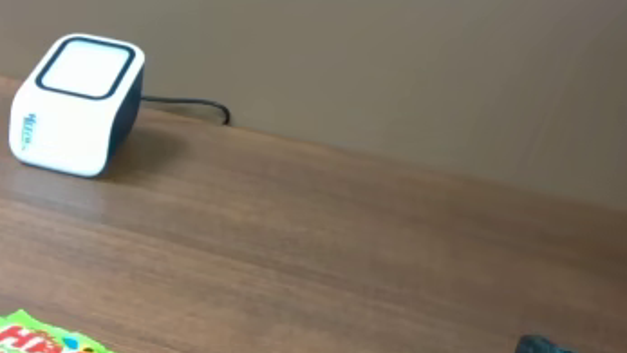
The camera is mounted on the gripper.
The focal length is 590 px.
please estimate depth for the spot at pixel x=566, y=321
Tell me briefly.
The camera is 46.1 cm from the spot at pixel x=566, y=321.
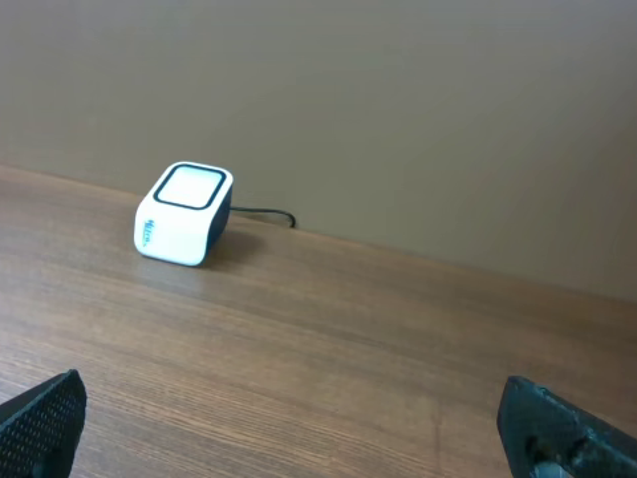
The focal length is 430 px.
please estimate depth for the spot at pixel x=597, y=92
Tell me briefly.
The camera is 52.3 cm from the spot at pixel x=597, y=92.
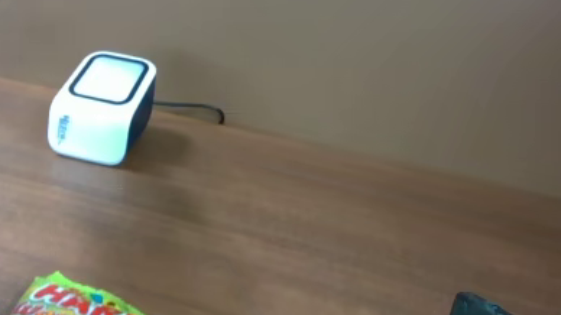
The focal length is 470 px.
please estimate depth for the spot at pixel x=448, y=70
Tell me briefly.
The camera is 58.8 cm from the spot at pixel x=448, y=70.
